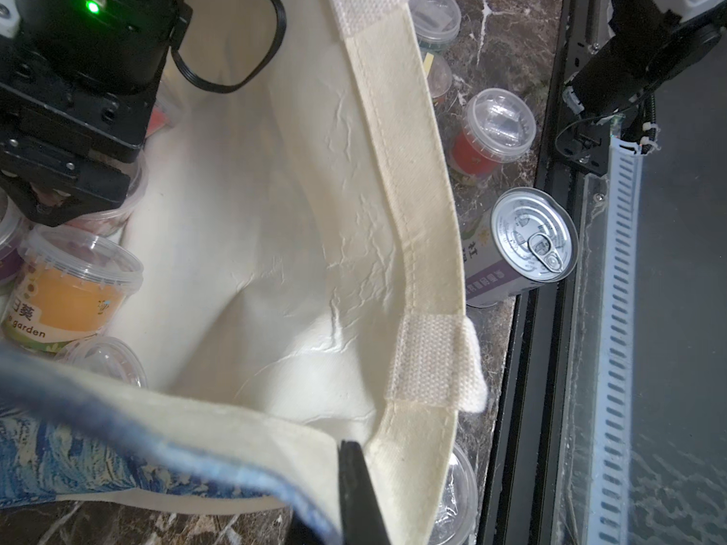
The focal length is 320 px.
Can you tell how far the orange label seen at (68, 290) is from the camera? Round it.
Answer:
18 cm.
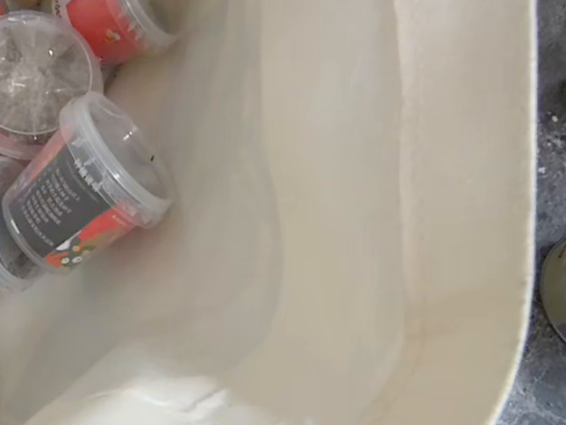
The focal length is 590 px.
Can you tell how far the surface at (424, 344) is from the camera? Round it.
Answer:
16 cm.
